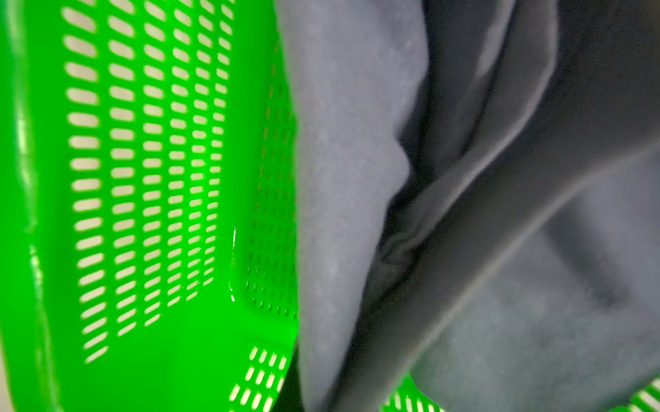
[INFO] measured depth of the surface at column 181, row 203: 12.7 centimeters.
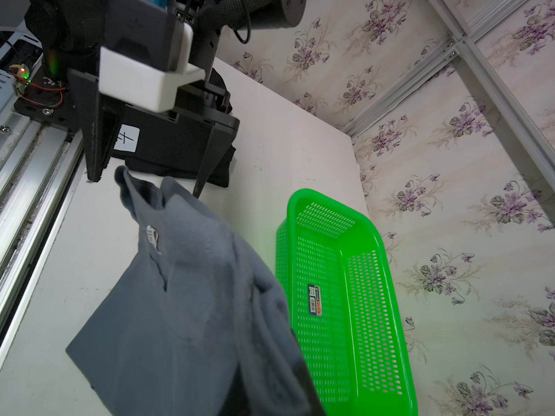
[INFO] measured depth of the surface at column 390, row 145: 78.0 centimeters.
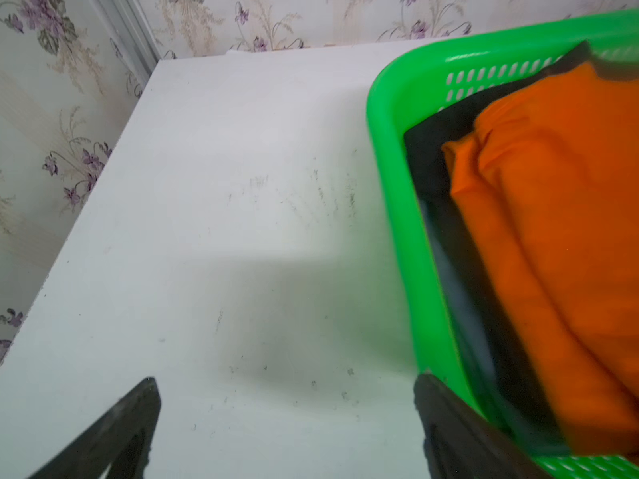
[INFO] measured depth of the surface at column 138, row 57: 39.2 centimeters.
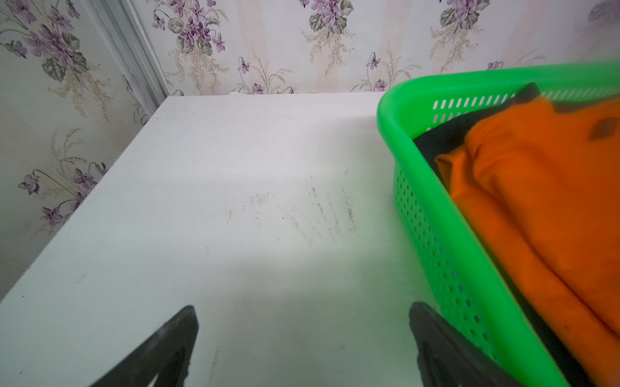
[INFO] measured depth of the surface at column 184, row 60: 38.2 centimeters.
